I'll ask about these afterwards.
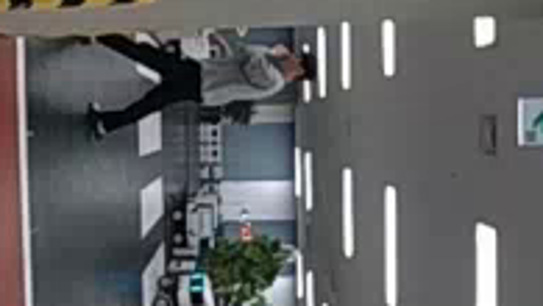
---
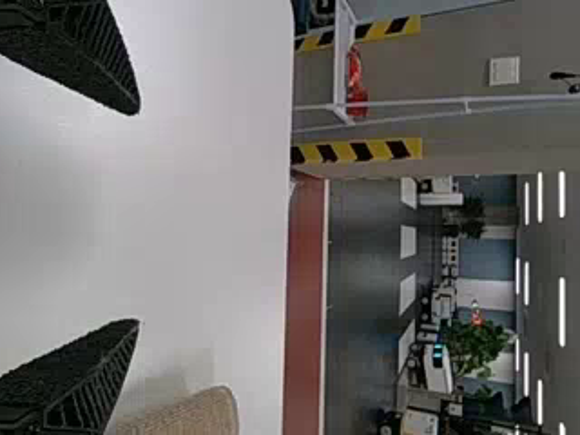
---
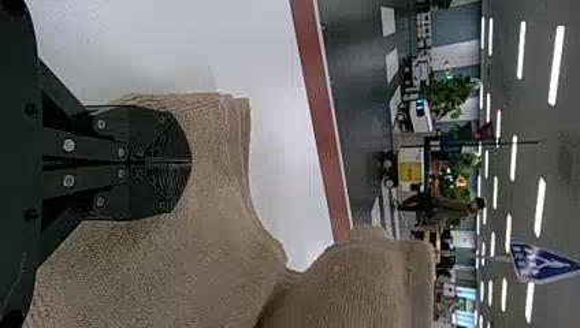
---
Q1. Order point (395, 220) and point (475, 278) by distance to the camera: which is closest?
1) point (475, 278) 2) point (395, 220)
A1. 2

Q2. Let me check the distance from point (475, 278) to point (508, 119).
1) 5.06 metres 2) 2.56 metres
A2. 1

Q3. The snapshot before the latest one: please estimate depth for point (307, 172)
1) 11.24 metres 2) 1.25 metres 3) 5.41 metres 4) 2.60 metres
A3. 4

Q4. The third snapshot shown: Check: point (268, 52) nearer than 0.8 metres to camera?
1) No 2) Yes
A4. 2

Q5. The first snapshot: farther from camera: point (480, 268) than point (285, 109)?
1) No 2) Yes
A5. 1

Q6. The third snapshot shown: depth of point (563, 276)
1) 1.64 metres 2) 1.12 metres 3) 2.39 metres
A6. 3

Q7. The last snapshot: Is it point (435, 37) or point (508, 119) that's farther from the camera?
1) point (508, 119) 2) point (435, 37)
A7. 2

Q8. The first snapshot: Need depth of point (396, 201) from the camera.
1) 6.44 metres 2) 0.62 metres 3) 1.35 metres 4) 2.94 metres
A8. 1

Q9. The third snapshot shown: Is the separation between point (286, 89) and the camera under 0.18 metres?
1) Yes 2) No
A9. 2

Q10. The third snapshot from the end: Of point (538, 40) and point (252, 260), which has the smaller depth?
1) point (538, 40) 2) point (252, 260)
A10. 1

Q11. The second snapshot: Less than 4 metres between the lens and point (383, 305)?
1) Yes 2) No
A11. 2

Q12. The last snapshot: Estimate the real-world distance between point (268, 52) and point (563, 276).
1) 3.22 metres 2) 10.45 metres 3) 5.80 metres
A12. 1

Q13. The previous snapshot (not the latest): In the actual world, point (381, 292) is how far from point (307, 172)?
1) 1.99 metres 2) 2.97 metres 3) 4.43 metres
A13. 2

